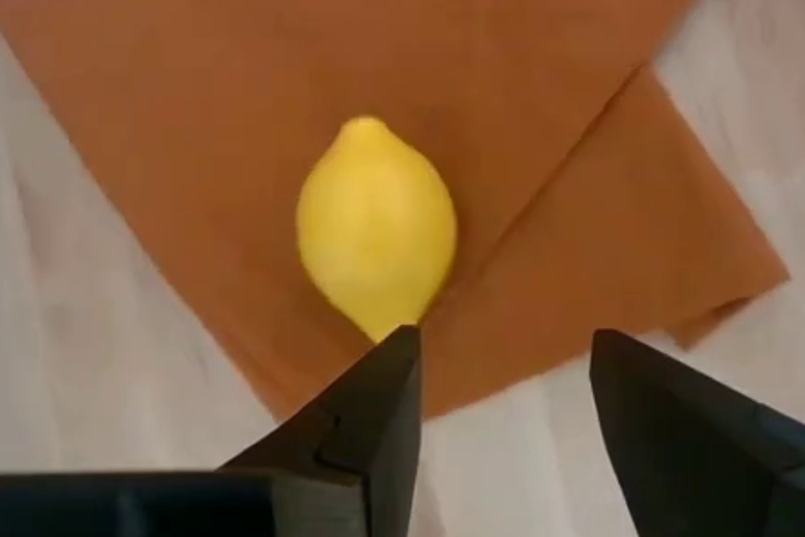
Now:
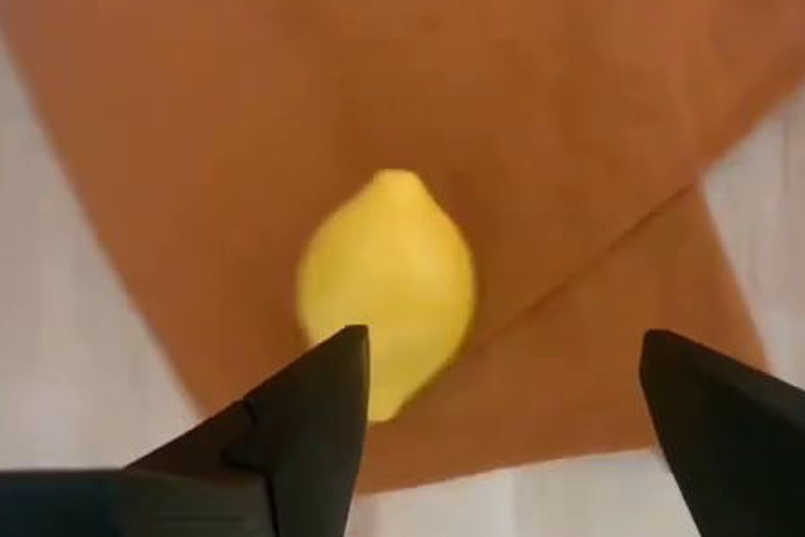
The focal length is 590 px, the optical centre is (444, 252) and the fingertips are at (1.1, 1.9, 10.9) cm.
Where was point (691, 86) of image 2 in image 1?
out of view
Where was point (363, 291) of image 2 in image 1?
[353, 234]
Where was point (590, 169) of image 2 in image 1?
[538, 81]
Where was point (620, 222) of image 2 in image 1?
[578, 124]
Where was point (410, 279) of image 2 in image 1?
[391, 215]
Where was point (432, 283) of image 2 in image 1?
[412, 215]
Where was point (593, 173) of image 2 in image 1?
[542, 83]
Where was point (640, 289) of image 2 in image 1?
[611, 181]
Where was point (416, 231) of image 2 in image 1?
[386, 169]
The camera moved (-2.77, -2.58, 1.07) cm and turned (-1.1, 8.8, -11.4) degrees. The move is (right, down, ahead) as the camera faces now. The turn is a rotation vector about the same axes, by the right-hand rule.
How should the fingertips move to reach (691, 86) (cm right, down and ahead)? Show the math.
Match in image 1: out of view, so can't triangulate
Depth by eye ≈ 15.6 cm
Right of the camera = (x - centre x) · depth / focal length = (691 - 444) · 15.6 / 590 = 6.5 cm
Down from the camera = (y - centre y) · depth / focal length = (86 - 252) · 15.6 / 590 = -4.4 cm
Offset = (right, down, depth) - fingertips = (6.5, -4.4, 15.6) - (1.1, 1.9, 10.9) = (5.4, -6.3, 4.7) cm
Between the fingers? no
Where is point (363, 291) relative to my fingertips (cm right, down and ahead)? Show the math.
Match in image 1: (353, 234)
Lens distortion: small
Without the rotation = (353, 234) rotated by (1.1, -8.8, 11.4) degrees = (264, 194)
Parallax in x = 264 - 363 = -99 px
Pixels from centre = 264 - 444 = -180 px
Depth = (focal length · move right - pixels from centre · move ahead) / parallax = (590 · (-2.77) - (-180) · 1.07) / (-99) = (-1634.3 - (-192.6)) / (-99) = -1441.7 / (-99) = 14.6 cm
Right of the camera = (x - centre x) · depth / focal length = (363 - 444) · 14.6 / 590 = -2.0 cm
Down from the camera = (y - centre y) · depth / focal length = (291 - 252) · 14.6 / 590 = 1.0 cm
Offset = (right, down, depth) - fingertips = (-2.0, 1.0, 14.6) - (1.1, 1.9, 10.9) = (-3.1, -0.9, 3.7) cm
Between the fingers? no
